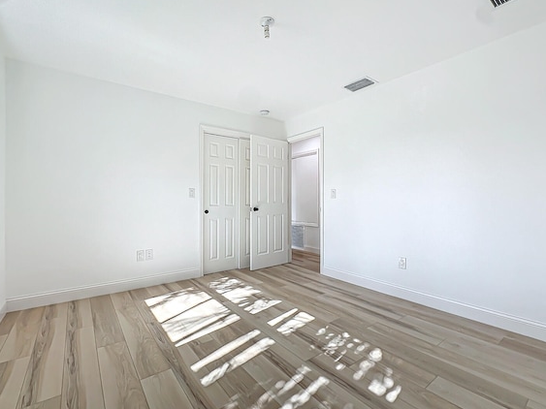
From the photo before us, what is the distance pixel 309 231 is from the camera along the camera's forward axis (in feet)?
20.6

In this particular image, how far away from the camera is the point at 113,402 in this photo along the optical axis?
1.42m

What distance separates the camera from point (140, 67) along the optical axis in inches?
112

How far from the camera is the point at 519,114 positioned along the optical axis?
89.8 inches

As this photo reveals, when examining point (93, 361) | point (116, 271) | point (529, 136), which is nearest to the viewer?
point (93, 361)

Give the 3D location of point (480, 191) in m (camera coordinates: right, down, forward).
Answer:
(1.92, -0.12, 2.48)

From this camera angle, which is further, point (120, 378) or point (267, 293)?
point (267, 293)

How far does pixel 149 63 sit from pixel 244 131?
179 cm

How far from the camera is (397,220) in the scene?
3.11 m

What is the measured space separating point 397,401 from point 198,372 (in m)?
1.19

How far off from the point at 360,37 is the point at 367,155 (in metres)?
1.45

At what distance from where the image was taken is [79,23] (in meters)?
2.14

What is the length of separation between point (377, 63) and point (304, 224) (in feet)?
13.5

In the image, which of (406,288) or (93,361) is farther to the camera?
(406,288)

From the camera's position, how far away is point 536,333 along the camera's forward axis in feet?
7.10

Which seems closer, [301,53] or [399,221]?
[301,53]

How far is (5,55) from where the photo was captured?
2.57 m

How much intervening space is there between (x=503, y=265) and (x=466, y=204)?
604 millimetres

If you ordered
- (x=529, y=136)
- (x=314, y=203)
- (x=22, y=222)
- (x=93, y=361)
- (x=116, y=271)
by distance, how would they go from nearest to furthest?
(x=93, y=361) < (x=529, y=136) < (x=22, y=222) < (x=116, y=271) < (x=314, y=203)

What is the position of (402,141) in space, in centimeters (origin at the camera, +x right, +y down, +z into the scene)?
(149, -71, 307)

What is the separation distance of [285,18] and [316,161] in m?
4.20

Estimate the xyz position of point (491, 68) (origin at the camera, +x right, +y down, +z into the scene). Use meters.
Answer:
(1.96, -1.22, 2.42)

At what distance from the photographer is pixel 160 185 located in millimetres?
3500
